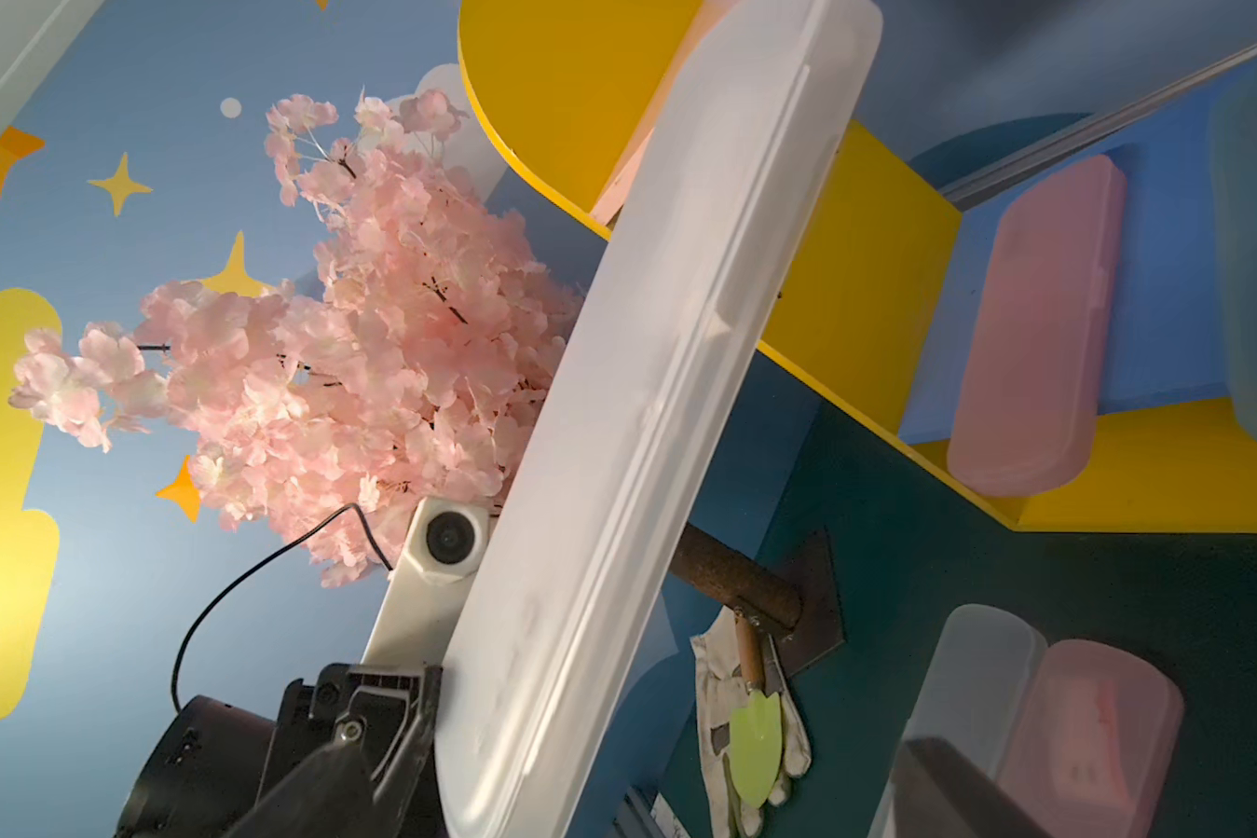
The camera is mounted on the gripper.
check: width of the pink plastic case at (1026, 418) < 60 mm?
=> No.
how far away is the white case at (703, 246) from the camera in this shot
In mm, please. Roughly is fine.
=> The depth is 144 mm.
